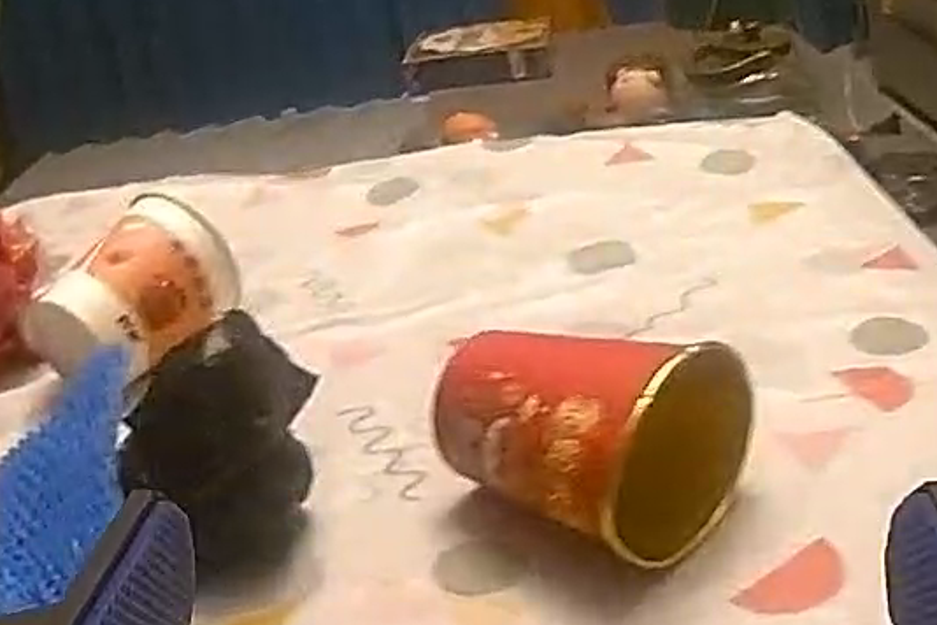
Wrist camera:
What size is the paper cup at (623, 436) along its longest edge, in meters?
0.096 meters.
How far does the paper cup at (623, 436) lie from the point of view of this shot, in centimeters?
28.8 centimeters.
